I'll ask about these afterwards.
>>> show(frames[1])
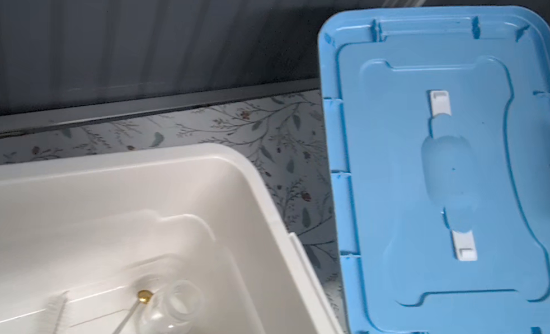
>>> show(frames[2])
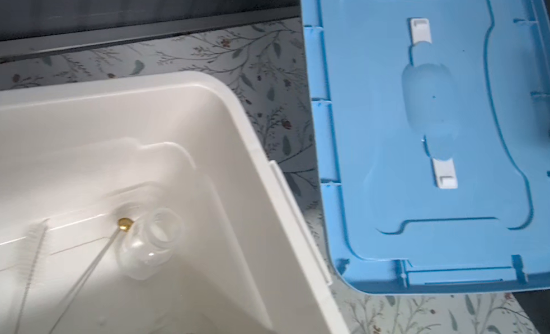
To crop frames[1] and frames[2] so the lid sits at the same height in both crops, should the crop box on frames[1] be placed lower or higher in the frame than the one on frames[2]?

Lower.

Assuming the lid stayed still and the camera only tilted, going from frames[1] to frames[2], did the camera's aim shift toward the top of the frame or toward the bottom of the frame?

Toward the bottom of the frame.

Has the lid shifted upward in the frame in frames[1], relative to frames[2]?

No.

